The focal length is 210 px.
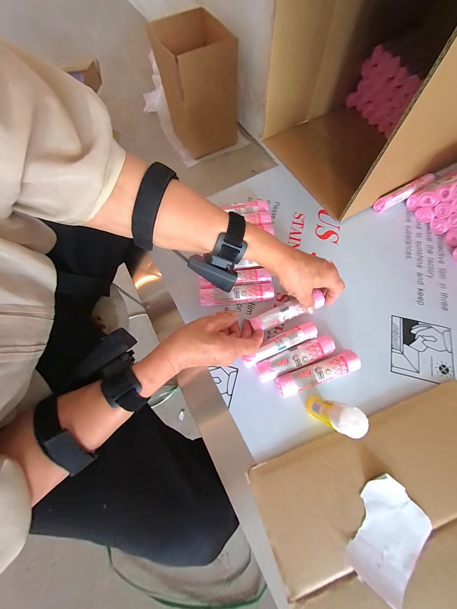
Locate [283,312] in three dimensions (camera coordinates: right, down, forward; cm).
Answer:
(8.6, 1.3, 32.5)

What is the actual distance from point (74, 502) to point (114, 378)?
185 millimetres

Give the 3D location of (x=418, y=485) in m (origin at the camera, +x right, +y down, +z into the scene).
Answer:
(0.244, 0.231, 0.263)

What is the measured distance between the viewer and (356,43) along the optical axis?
0.44 metres

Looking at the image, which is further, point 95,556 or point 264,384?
point 95,556

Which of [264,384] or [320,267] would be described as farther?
[264,384]

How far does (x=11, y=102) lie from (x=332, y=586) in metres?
0.52

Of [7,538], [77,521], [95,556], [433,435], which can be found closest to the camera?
[7,538]

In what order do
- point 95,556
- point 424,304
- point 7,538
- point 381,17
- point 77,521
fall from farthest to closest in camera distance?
1. point 95,556
2. point 381,17
3. point 424,304
4. point 77,521
5. point 7,538

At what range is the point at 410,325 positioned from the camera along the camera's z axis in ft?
1.11

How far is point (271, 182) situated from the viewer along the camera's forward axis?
0.45 m

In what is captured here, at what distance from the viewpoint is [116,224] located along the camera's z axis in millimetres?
220

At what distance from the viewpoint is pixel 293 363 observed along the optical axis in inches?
11.95

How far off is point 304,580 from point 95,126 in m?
0.50

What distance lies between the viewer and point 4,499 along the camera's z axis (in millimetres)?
178

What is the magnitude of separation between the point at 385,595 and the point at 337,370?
0.24m

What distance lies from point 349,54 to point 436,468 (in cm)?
80.9

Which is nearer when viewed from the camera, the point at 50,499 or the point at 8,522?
the point at 8,522

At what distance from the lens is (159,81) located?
1203 mm

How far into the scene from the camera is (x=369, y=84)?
46.8cm

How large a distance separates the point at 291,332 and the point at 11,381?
0.31m

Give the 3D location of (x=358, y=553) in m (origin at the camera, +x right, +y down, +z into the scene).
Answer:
(0.152, 0.291, 0.242)

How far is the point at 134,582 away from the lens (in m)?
0.56
